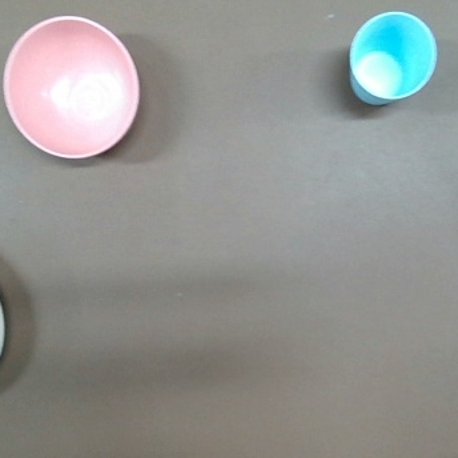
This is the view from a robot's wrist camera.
0.1 m of clearance, enough for the pink plate? Answer: No
